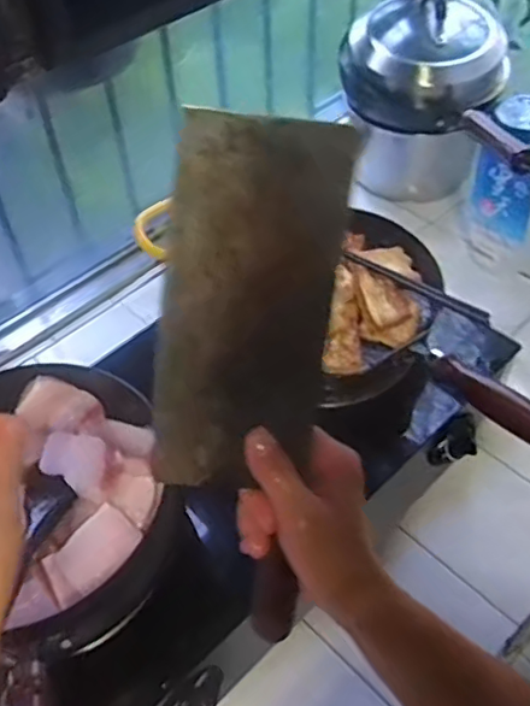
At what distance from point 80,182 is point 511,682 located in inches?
33.38

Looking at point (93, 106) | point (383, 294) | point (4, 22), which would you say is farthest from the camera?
point (93, 106)

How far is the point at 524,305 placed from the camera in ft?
3.368

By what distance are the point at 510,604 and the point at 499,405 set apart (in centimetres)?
23.1

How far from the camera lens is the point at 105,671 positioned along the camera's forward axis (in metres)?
0.745

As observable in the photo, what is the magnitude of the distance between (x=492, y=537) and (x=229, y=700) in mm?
322

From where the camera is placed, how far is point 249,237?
1.162 feet

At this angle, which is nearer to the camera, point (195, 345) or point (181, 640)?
point (195, 345)

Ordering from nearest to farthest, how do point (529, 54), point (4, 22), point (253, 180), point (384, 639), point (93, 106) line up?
point (253, 180) < point (384, 639) < point (4, 22) < point (93, 106) < point (529, 54)

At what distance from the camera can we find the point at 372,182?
1.128m

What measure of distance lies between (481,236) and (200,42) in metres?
0.496

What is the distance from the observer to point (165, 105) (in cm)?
101.6

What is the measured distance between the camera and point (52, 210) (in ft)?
3.271

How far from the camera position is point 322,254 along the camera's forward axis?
0.354m

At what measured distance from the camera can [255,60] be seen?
44.57 inches

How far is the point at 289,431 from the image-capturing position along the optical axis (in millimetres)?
394

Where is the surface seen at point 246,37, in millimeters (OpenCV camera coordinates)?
(-29, -486, 1098)

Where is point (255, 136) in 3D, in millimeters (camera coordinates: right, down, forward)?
(-4, -101, 333)

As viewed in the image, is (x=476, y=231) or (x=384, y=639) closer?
(x=384, y=639)

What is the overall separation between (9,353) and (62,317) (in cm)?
9.6

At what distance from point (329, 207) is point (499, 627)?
21.82 inches

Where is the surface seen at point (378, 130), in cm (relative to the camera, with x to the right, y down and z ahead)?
(16.7, -32.7, 105.0)

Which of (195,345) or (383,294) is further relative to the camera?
(383,294)
